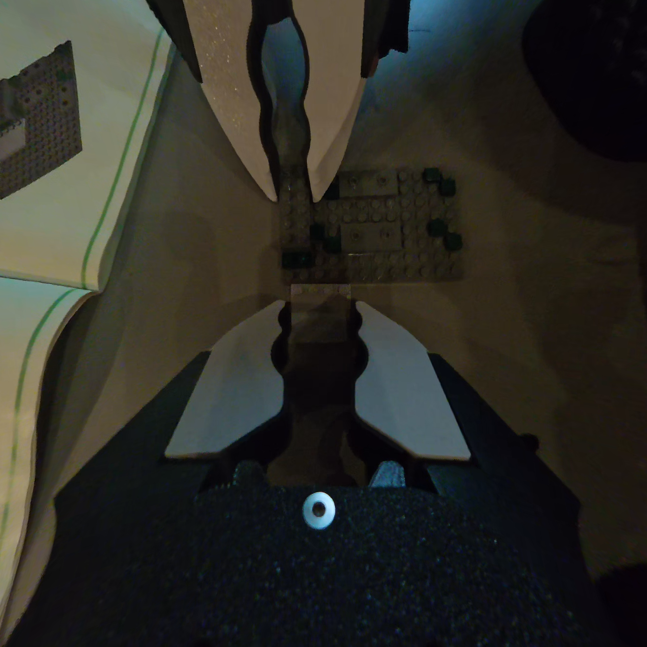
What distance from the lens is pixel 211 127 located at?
0.17m

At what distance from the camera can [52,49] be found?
173 mm

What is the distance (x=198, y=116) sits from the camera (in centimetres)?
16.7

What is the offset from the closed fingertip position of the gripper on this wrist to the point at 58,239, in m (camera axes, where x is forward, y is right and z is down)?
(0.007, -0.145, -0.037)

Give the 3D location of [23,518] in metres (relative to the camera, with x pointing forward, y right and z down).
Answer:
(0.128, -0.142, 0.092)

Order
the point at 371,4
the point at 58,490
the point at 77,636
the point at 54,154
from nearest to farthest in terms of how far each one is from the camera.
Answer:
the point at 77,636
the point at 371,4
the point at 58,490
the point at 54,154

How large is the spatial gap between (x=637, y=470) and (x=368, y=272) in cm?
16.5

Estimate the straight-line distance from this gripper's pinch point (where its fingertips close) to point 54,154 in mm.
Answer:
183

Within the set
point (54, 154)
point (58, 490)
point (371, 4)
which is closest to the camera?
point (371, 4)

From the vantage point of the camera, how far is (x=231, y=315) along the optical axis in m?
0.15

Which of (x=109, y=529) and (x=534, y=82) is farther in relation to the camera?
(x=534, y=82)

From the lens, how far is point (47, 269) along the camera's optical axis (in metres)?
0.15

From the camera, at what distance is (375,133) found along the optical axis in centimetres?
16.5

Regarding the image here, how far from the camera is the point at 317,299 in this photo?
14.4 cm

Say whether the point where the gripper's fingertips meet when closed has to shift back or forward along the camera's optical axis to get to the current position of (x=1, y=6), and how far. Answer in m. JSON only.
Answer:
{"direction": "forward", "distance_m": 0.035}

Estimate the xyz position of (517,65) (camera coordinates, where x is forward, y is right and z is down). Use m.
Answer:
(0.171, 0.122, -0.162)

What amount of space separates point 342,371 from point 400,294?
5.3cm

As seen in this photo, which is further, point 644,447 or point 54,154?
point 54,154

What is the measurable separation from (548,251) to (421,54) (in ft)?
0.48

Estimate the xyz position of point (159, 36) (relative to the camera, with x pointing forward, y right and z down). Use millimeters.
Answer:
(174, -105, -184)

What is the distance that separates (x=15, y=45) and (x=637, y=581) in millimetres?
452

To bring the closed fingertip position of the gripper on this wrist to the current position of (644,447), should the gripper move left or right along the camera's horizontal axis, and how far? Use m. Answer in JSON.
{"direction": "right", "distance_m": 0.161}

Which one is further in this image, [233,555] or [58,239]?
[58,239]

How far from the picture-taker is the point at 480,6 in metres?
0.18

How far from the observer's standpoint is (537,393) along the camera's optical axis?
14.0 centimetres

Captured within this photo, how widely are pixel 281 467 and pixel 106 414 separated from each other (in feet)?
0.31

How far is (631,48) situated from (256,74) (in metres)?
0.20
